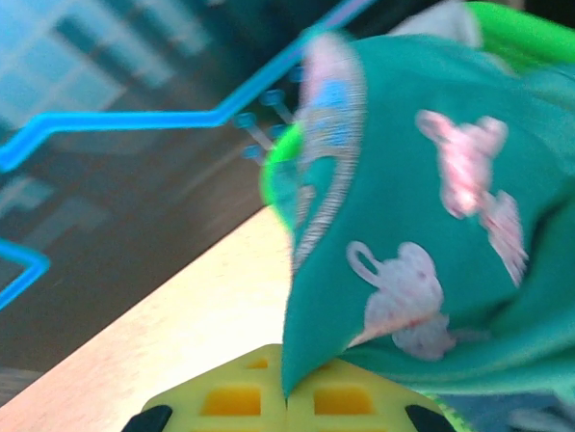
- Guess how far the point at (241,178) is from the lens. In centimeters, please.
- It's 44.6 centimeters away.
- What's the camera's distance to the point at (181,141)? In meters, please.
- Around 0.383 meters.
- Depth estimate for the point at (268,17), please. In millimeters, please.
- About 328 millimeters from the camera.
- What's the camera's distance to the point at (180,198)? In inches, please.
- It's about 17.1 inches away.
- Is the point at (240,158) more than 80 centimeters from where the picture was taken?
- no
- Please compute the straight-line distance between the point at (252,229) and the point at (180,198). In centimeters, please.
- Looks like 10.4 centimeters.
